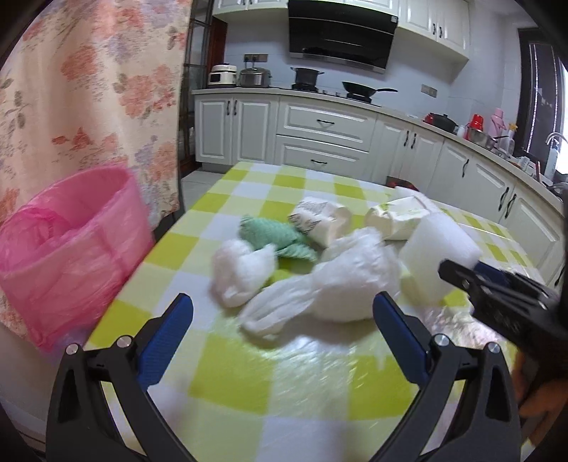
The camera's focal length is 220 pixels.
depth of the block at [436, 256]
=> 16.7 cm
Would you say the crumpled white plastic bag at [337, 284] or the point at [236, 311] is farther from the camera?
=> the point at [236, 311]
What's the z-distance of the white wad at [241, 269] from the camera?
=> 17.2 cm
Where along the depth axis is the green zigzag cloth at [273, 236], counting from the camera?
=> 22.2 cm
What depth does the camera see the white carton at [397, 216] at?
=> 24.6 cm
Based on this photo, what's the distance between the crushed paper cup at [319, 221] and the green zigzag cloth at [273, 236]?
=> 5.0 cm
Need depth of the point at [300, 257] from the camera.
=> 22.0 cm
